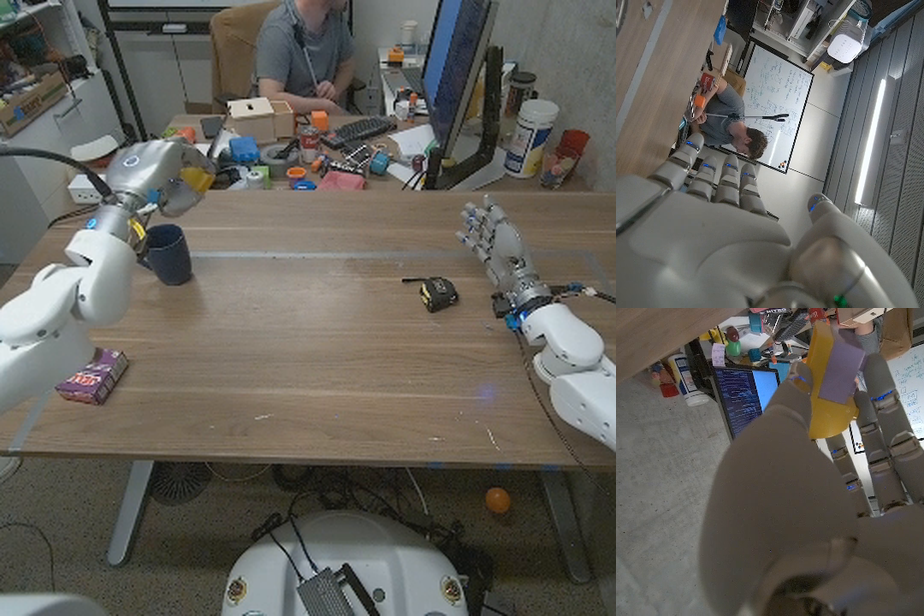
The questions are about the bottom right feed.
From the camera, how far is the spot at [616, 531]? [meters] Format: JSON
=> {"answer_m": 0.905}
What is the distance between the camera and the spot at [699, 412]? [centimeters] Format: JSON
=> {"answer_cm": 136.5}
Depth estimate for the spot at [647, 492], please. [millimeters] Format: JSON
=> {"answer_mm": 1025}
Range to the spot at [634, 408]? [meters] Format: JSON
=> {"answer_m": 1.061}
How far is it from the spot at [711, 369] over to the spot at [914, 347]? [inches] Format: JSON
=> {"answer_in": 64.7}
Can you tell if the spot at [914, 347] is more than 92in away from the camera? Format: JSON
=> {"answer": false}
